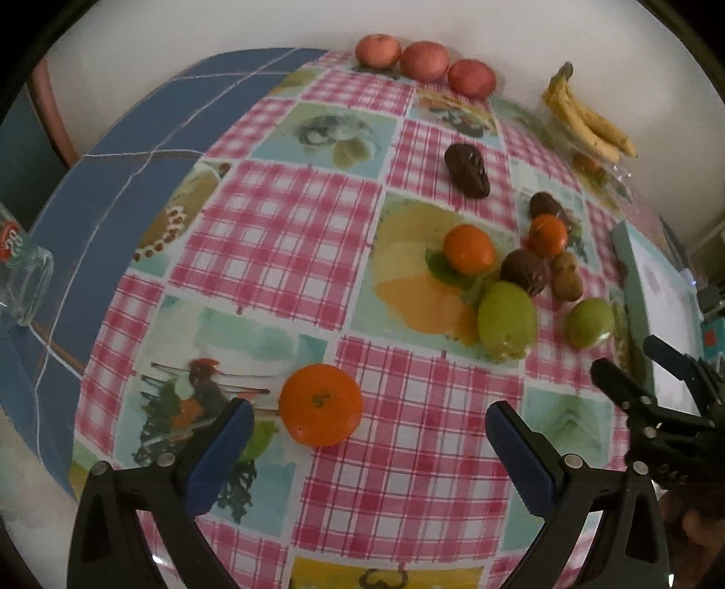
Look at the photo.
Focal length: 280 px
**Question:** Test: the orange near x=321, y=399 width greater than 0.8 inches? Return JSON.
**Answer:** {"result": true}

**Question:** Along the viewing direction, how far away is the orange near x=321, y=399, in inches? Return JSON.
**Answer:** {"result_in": 4.4}

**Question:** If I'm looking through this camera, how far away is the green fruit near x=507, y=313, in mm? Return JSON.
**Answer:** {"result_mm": 141}

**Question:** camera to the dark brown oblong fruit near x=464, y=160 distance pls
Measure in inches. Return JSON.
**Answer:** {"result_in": 7.5}

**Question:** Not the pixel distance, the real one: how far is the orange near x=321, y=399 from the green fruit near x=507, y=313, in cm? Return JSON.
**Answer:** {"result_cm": 10.8}

